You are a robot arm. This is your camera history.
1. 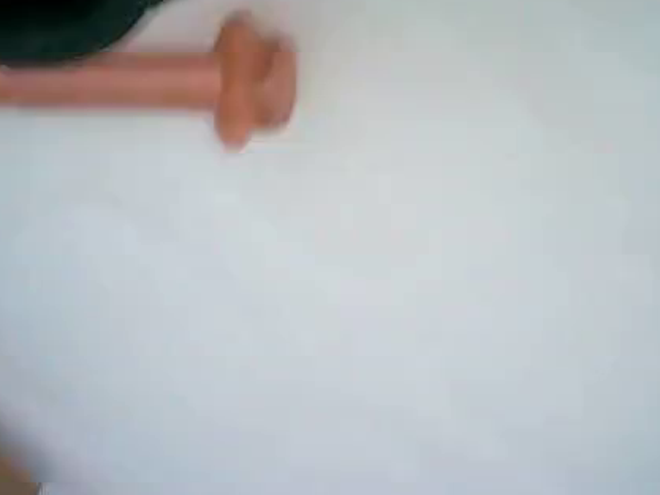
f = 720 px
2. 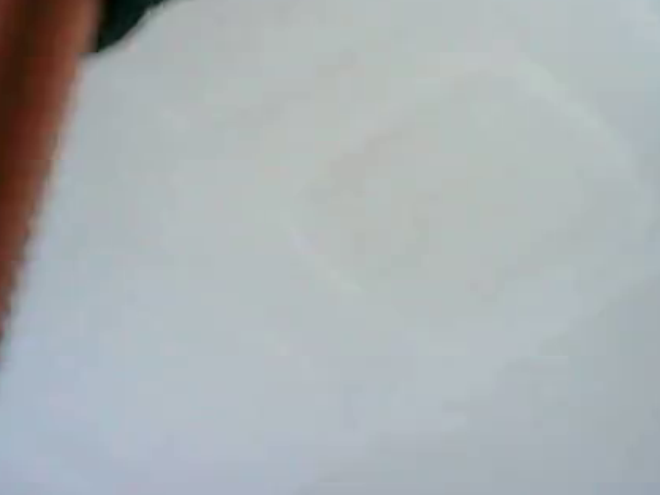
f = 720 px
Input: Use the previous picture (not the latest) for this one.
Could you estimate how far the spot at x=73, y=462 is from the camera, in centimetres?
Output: I'd estimate 22.0 cm.
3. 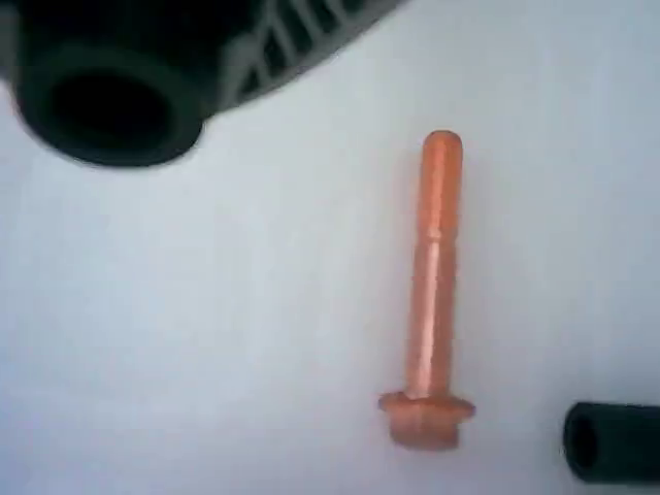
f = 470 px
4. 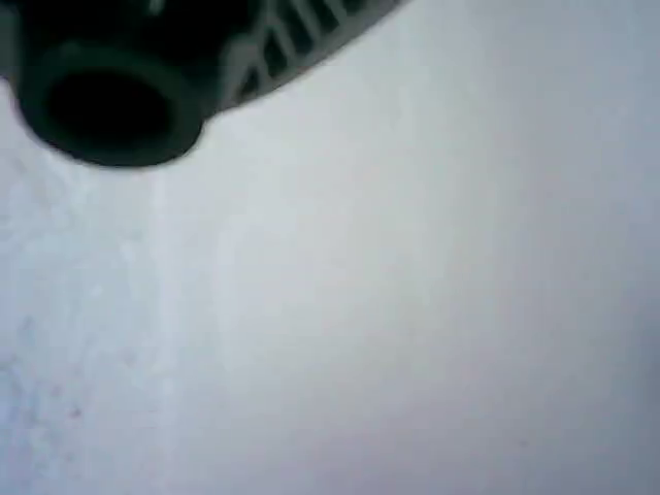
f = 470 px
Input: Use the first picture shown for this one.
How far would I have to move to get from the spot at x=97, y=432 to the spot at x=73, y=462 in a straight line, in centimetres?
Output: Somewhere around 1.1 cm.
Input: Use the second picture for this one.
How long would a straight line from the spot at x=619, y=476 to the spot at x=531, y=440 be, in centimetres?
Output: About 2.5 cm, straight-line.
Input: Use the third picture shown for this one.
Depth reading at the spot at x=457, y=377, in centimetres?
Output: Estimated at 26.0 cm.
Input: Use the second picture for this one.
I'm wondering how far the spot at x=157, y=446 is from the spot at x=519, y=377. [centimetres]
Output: Looks like 11.4 cm.
